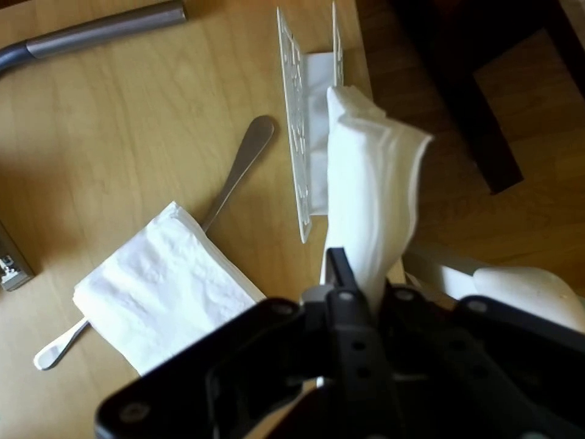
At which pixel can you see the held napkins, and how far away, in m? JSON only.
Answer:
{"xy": [373, 183], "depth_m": 0.149}

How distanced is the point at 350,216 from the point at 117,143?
1.222 ft

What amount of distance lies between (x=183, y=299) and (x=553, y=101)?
3.546ft

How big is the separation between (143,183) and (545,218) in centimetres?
107.5

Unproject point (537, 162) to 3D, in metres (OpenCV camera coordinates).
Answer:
(0.616, -0.144, 1.159)

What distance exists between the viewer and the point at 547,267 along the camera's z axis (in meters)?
1.20

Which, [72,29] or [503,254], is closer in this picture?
[72,29]

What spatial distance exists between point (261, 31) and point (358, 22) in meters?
0.09

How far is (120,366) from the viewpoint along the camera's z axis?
49.9 cm

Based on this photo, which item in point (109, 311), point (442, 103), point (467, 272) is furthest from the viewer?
point (442, 103)

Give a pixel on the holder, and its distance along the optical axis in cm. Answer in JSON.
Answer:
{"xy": [318, 133], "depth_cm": 43.9}

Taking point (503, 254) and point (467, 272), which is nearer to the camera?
point (467, 272)

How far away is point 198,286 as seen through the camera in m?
0.45

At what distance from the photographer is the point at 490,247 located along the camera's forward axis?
1.20m

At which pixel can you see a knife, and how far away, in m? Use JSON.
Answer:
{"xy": [242, 161], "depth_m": 0.446}

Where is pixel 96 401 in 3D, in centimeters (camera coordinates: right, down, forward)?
(-22.8, 21.2, 50.8)

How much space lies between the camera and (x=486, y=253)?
1.20 metres

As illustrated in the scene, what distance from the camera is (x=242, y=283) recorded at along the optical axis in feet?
1.49

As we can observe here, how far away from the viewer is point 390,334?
0.12m

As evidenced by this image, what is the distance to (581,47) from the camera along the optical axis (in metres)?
0.46
